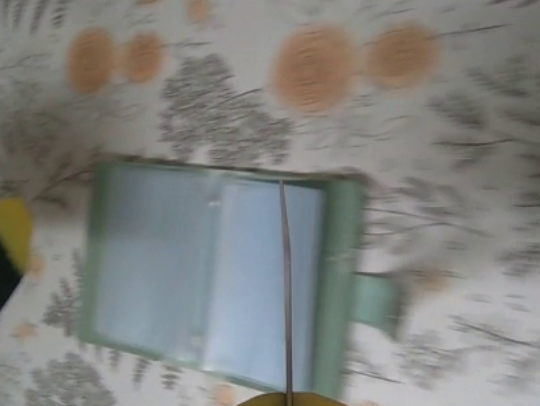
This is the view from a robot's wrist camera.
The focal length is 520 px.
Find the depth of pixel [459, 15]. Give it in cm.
21.7 cm
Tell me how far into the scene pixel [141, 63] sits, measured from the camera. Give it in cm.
29.6 cm
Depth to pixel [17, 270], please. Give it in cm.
21.4 cm
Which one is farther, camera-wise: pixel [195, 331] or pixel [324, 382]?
pixel [195, 331]
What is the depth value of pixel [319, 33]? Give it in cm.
24.6 cm
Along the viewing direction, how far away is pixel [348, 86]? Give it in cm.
23.8 cm
